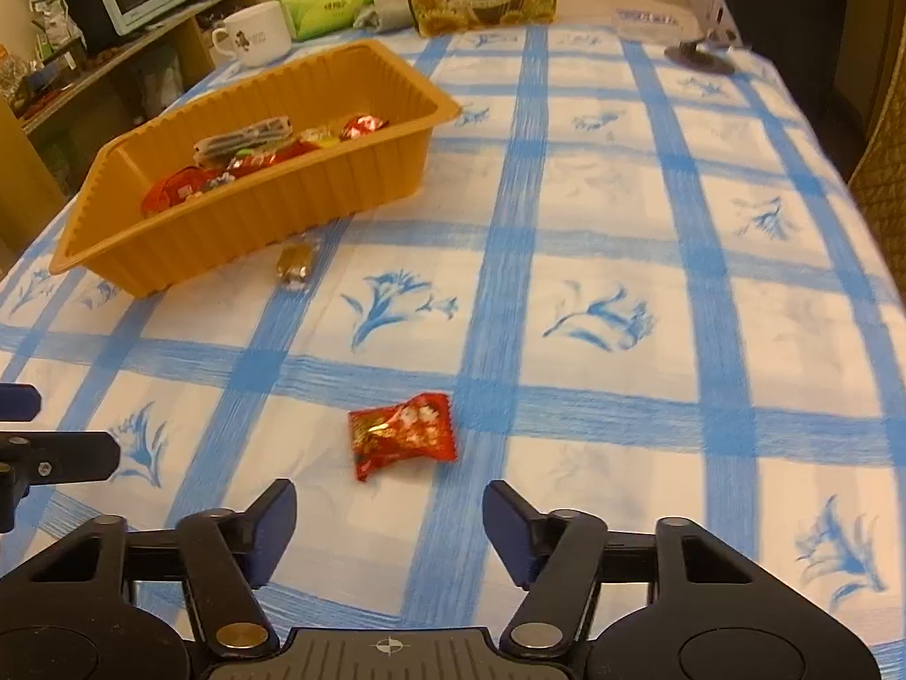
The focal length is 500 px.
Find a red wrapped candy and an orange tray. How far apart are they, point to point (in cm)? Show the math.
Red wrapped candy: pixel (400, 436), depth: about 20.8 cm
Orange tray: pixel (268, 233), depth: about 31.2 cm
Gap in the image plane: about 14.3 cm
Depth gap = 31.2 - 20.8 = 10.4 cm
Straight-line distance = sqrt(gap in the image plane^2 + depth gap^2) = sqrt(14.3^2 + 10.4^2) = 17.7 cm
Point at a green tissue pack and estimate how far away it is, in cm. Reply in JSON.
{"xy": [322, 7], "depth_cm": 60.2}
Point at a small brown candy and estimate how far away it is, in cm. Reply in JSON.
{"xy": [295, 260], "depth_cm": 29.2}
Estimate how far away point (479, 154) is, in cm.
34.3
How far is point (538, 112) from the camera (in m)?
0.370
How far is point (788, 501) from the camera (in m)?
0.161
